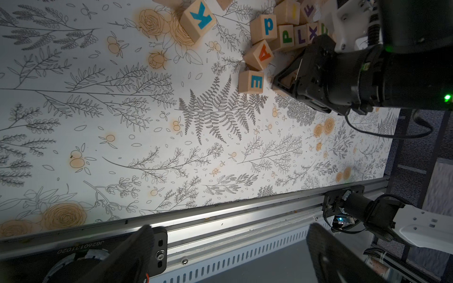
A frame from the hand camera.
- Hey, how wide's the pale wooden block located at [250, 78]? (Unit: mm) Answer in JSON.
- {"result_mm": 39}
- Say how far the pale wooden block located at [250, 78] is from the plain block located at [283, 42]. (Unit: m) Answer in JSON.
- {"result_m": 0.081}
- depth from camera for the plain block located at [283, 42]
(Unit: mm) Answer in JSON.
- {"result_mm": 251}
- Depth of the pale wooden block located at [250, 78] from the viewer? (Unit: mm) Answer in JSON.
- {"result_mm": 237}
